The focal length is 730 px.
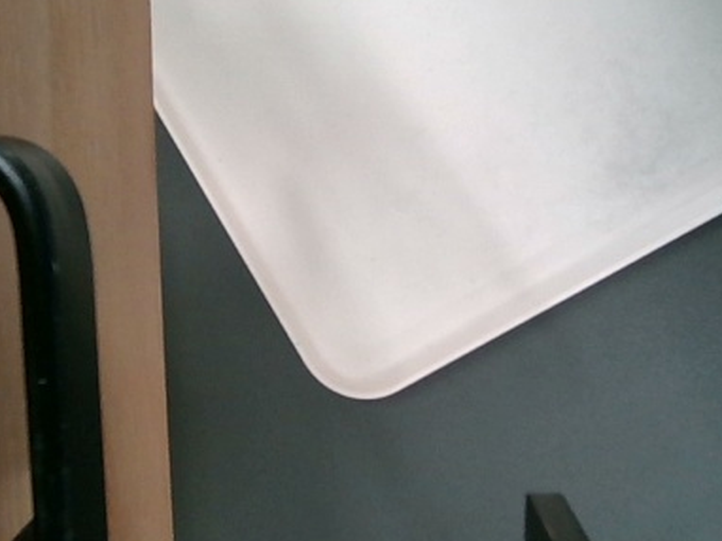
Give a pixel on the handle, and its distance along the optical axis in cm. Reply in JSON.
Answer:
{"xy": [57, 407], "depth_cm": 11.1}

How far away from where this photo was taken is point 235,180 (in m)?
0.378

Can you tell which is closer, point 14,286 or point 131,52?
point 14,286

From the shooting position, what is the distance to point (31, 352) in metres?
0.111

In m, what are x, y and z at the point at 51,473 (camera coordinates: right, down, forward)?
(-0.048, 0.031, 0.111)

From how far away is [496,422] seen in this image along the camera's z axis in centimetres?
36.9

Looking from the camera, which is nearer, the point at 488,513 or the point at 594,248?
the point at 594,248

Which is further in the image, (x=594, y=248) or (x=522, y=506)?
(x=522, y=506)

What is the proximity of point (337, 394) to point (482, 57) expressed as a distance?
0.606ft

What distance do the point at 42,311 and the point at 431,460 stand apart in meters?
0.295

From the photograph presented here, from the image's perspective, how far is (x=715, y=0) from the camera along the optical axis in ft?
1.058

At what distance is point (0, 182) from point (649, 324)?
30.5cm

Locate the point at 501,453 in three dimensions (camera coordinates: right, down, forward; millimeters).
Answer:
(71, 92, 371)

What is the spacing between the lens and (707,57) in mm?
326

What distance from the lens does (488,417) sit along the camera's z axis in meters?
0.369

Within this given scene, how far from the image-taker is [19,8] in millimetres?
167

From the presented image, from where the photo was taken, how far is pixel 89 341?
118 millimetres

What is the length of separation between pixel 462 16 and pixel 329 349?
17.8cm
